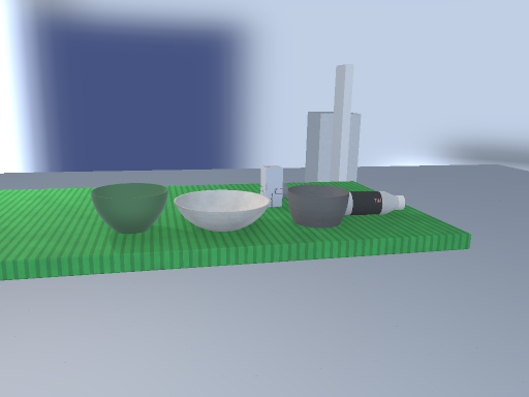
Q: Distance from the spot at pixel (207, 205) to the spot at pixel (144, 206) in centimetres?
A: approximately 17.2 centimeters
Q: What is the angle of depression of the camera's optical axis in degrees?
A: approximately 13 deg
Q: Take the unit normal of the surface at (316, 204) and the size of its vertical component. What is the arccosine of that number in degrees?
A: approximately 85 deg
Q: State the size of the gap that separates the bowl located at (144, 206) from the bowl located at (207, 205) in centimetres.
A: approximately 1.2 centimeters
